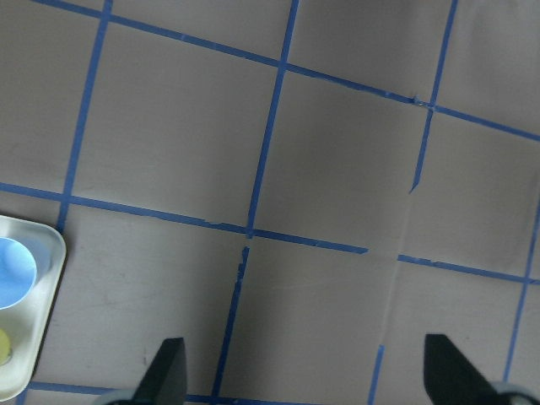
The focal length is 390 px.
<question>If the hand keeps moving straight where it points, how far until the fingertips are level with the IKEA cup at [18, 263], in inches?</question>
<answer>11.6 in.</answer>
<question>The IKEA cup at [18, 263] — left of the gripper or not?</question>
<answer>Yes.</answer>
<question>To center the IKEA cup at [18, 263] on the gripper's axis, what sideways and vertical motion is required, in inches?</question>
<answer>12.3 in left; 1.7 in down.</answer>
